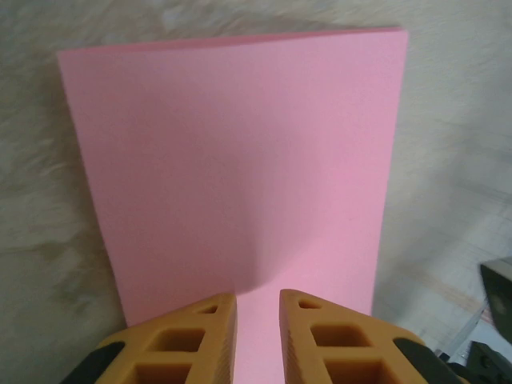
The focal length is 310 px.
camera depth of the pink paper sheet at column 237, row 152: 3 inches.
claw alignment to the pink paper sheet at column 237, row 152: Left by 0 inches and up by 2 inches.
